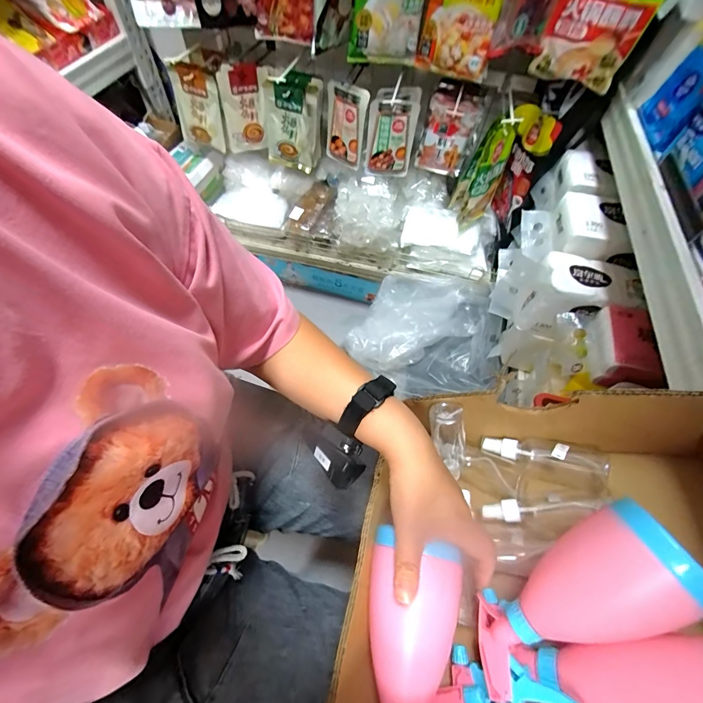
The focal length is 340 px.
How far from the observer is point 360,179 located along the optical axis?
37.97 inches

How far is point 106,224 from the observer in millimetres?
166

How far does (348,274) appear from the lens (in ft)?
3.560

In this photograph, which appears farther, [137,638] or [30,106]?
[137,638]

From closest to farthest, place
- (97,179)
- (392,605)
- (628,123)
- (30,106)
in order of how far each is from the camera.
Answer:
1. (30,106)
2. (97,179)
3. (392,605)
4. (628,123)

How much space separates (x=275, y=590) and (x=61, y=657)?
0.972 feet

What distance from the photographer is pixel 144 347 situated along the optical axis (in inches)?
7.59

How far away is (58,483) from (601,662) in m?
0.400

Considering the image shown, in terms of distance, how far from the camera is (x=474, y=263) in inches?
38.88

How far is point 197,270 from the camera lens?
0.242 metres

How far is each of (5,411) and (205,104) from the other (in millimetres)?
971

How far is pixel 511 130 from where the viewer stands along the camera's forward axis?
30.26 inches

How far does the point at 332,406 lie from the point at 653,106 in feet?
2.685

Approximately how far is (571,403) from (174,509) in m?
0.362

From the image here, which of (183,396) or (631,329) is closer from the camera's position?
(183,396)

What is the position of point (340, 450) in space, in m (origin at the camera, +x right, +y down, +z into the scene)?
(-0.011, 0.096, 0.324)

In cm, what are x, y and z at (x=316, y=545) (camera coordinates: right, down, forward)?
(-8.6, 48.0, 83.2)

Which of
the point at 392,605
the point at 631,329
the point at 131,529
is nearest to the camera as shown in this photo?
the point at 131,529

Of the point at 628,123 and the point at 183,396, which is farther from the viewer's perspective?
the point at 628,123

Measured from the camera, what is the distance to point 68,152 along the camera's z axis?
6.22 inches

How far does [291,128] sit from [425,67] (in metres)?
0.341

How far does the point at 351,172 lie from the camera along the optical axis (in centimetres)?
97.0

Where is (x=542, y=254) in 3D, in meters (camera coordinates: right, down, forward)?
(0.400, -0.201, 0.710)
